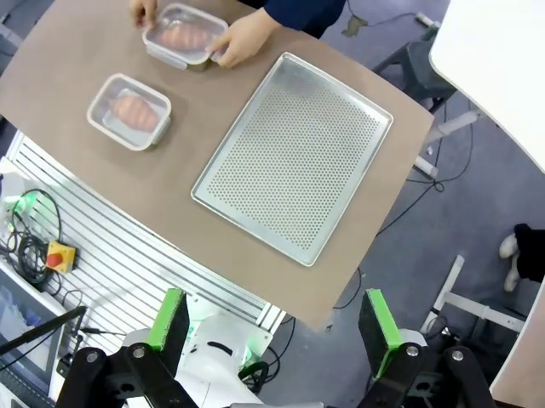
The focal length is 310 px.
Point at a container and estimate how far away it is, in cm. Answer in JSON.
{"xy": [120, 85], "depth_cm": 62.2}
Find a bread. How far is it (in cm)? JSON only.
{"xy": [131, 110], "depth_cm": 61.1}
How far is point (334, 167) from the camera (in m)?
0.673
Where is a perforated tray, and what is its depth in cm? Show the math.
Location: (283, 176)
Opposite edges: (235, 121), (354, 192)
Apparent span = √((354 - 235)² + (192 - 121)²) = 139 px
Actual span ≈ 30.7 cm
Distance = focal length × actual span / apparent span = 310 × 30.7 / 139 = 68.5 cm
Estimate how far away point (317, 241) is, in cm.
66.5
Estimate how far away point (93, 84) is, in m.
0.653
